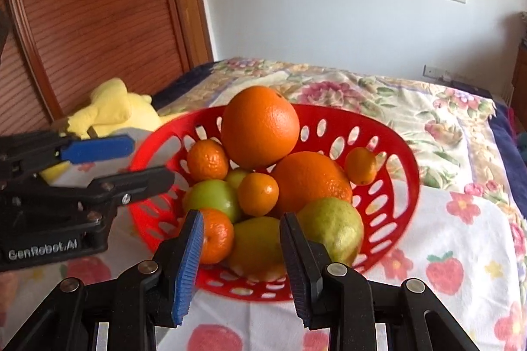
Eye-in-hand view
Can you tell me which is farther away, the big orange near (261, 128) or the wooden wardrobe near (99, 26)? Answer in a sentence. The wooden wardrobe, it's more distant.
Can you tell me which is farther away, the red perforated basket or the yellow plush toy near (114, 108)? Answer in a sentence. The yellow plush toy, it's more distant.
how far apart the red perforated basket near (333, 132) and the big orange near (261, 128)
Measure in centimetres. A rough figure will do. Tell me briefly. Roughly 9 centimeters.
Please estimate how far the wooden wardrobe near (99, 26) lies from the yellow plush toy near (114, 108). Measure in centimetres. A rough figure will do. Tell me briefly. Estimated: 40 centimeters.
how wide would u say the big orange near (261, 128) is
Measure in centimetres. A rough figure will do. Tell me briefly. About 8 centimeters, judging by the image.
